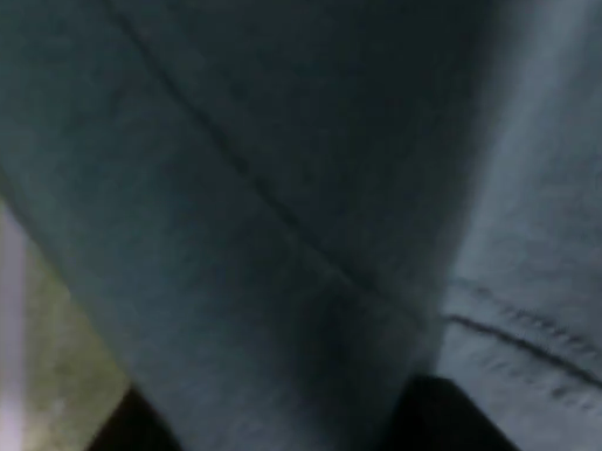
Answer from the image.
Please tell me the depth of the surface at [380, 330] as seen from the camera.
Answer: 4.6 inches
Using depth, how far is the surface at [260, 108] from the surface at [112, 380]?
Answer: 1.5 inches
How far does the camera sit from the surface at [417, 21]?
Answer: 3.9 inches
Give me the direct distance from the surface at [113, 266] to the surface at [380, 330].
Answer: 1.2 inches
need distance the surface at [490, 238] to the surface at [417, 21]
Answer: 1.2 inches
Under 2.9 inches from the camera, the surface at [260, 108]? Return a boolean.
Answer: false
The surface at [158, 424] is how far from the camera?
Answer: 4.0 inches
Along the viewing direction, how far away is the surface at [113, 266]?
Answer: 4.0 inches
